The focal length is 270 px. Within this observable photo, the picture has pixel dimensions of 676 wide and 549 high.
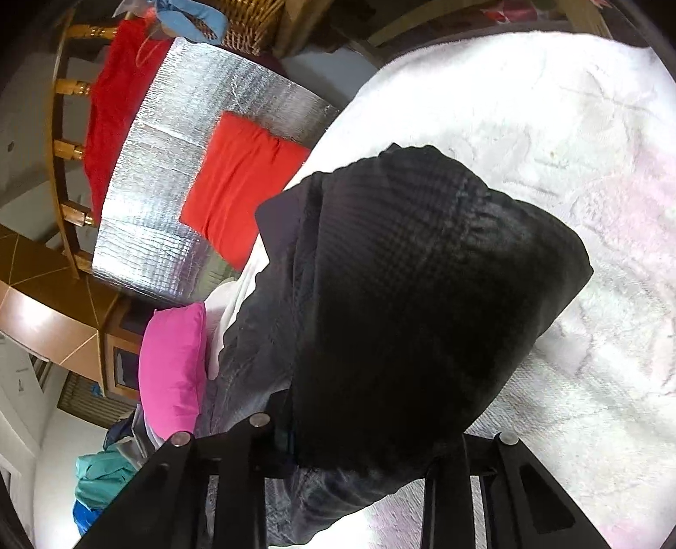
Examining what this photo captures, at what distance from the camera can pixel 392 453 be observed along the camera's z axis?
0.064 metres

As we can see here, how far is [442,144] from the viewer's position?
192mm

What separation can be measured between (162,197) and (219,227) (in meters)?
0.299

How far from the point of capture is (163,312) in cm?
59.6

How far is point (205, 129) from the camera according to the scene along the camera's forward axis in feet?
2.265

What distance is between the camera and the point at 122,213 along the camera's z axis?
28.05 inches

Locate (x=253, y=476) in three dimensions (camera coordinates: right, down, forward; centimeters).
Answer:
(-2.2, 5.1, 5.1)

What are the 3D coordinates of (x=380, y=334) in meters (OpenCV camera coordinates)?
(0.013, 0.019, 0.081)

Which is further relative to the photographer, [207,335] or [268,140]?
[268,140]

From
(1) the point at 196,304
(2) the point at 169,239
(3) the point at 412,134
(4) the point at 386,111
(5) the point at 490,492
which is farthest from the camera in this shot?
(2) the point at 169,239

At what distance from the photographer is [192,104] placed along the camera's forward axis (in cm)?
62.5

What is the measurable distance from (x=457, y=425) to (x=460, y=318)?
3.2cm

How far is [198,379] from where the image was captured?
47.1 cm

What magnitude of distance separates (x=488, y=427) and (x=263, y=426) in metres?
0.097

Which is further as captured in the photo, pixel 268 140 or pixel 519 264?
pixel 268 140

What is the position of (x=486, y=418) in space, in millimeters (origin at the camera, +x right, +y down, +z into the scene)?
(68, 64, 95)

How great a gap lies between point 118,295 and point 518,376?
1.264m

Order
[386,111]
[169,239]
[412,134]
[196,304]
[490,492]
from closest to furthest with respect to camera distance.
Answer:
1. [490,492]
2. [412,134]
3. [386,111]
4. [196,304]
5. [169,239]

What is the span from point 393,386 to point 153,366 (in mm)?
664

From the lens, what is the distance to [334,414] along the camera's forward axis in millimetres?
76

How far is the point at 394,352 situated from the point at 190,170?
3.033 feet

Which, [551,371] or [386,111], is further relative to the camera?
[386,111]

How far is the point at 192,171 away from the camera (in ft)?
2.472
